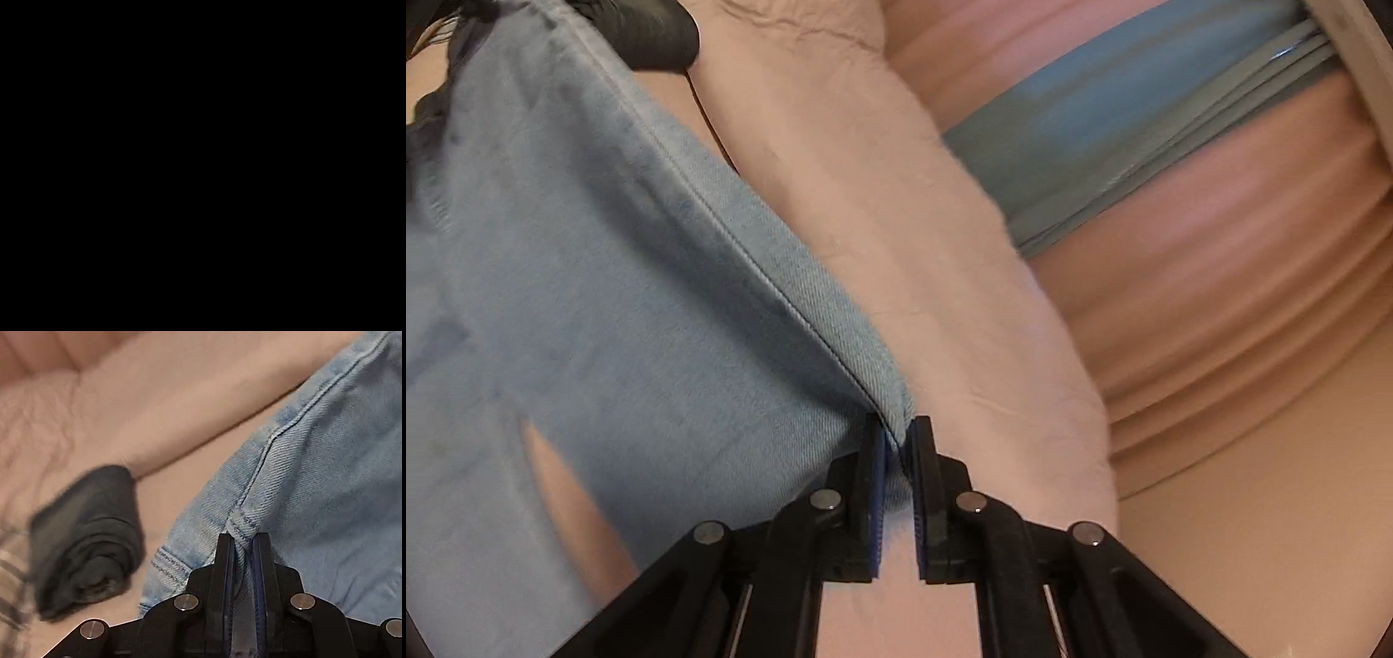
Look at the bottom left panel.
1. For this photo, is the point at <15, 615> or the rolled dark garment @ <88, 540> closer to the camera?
rolled dark garment @ <88, 540>
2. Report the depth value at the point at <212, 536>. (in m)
0.110
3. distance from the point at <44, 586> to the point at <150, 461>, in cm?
25.0
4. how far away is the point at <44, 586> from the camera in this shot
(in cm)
34.6
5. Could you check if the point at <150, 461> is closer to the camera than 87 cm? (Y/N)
Y
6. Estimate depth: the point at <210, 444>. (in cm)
45.8
